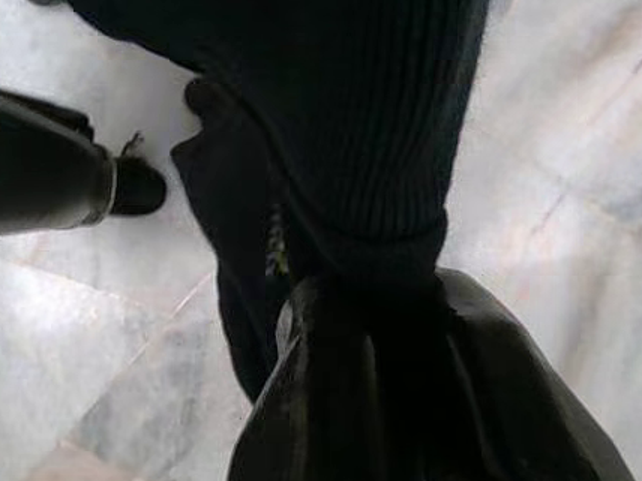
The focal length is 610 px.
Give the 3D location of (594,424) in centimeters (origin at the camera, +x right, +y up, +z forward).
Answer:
(2.9, -2.0, 6.5)

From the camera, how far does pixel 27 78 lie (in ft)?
2.245

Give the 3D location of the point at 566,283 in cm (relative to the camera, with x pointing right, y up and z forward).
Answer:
(32.6, -5.8, 81.8)

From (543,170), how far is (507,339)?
0.783m

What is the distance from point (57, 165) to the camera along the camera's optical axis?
32.7 cm

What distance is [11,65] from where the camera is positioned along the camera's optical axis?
0.680 meters

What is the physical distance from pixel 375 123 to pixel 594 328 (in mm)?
861

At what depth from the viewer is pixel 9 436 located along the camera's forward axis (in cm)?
72.7

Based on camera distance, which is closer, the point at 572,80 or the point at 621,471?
the point at 621,471

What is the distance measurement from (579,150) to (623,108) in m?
0.079

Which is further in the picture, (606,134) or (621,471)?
(606,134)

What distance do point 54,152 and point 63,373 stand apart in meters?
0.488

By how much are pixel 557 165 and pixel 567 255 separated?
0.394 ft

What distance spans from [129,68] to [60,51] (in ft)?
0.264

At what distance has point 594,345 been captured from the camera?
0.834 meters

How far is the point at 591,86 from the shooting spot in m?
0.794

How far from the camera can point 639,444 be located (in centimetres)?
86.2

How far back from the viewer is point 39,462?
737mm

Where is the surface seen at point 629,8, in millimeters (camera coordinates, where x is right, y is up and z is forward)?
(394, 298, 790)

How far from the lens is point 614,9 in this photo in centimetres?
78.7

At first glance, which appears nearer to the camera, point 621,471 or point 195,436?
point 621,471
